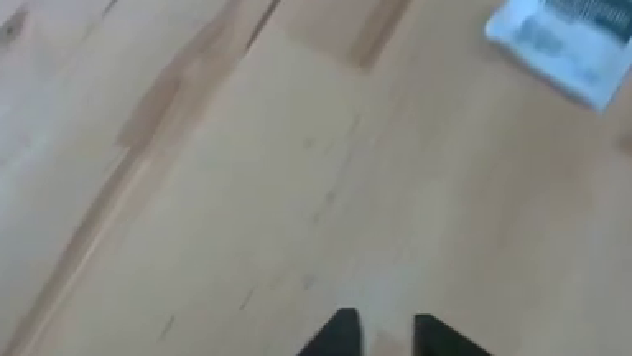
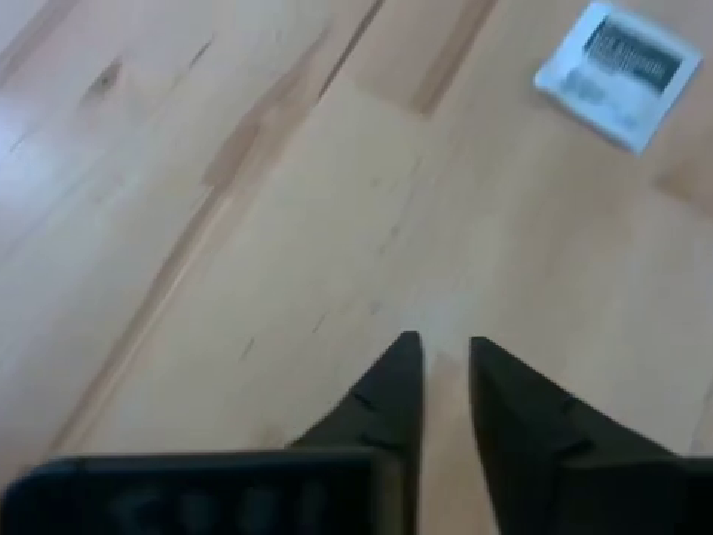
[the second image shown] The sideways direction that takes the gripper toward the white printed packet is right.
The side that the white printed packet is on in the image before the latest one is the right.
